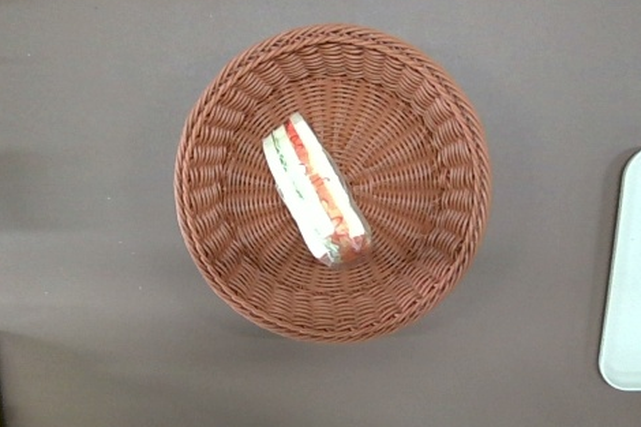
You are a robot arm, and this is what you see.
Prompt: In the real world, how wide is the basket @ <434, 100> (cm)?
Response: 29.3

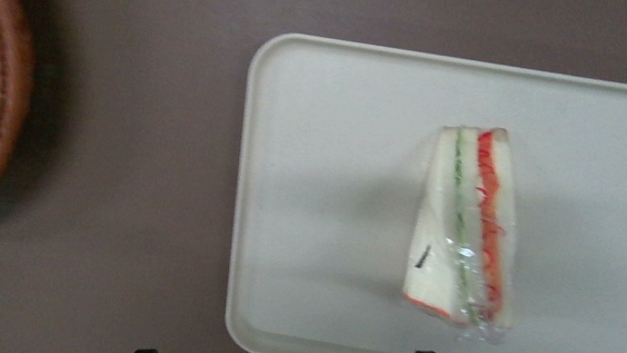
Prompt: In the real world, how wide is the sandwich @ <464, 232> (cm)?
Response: 6.6

